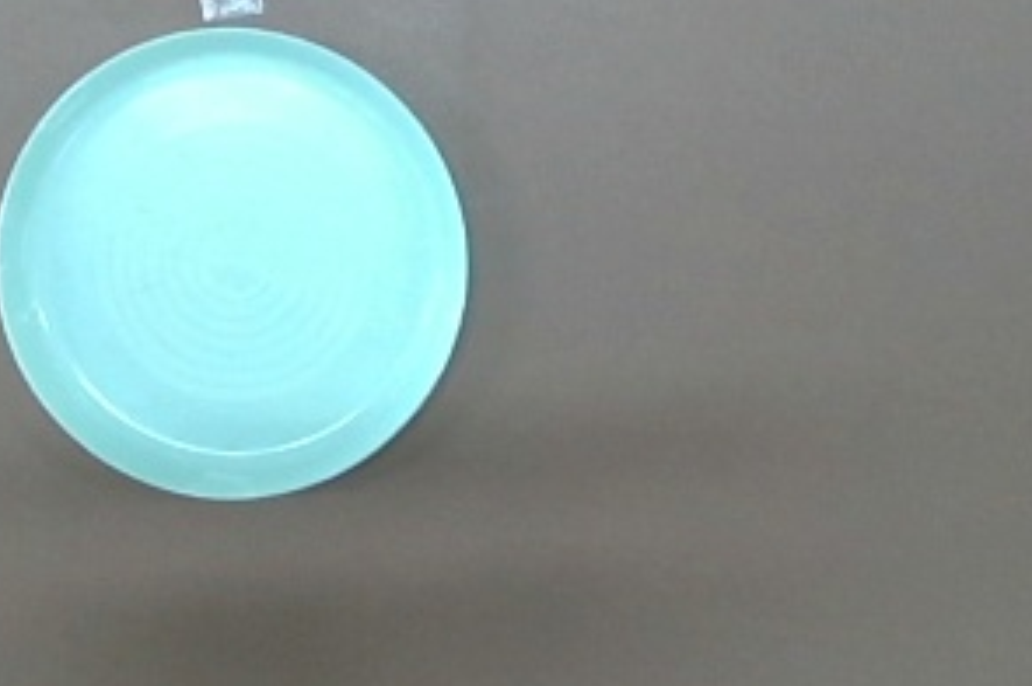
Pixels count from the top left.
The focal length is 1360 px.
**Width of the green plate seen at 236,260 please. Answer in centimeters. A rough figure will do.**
19

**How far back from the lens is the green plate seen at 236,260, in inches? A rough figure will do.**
21

